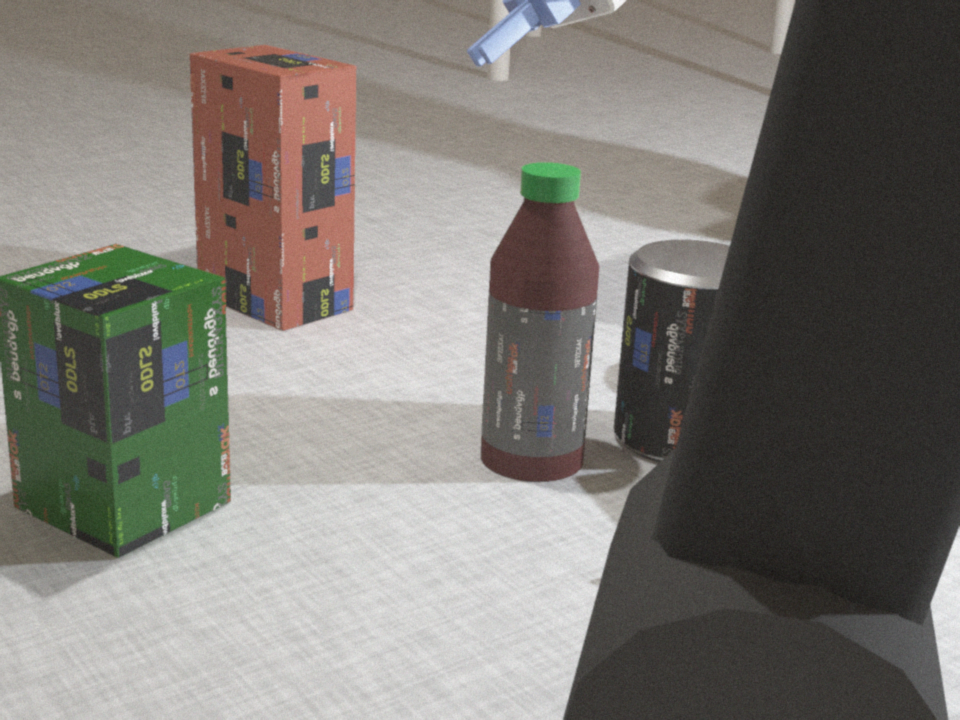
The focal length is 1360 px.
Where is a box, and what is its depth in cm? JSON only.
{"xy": [275, 180], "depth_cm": 87.4}
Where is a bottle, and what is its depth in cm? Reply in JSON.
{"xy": [540, 333], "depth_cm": 69.2}
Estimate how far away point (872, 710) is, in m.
0.335
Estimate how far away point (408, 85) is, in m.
1.710
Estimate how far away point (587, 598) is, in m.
0.620
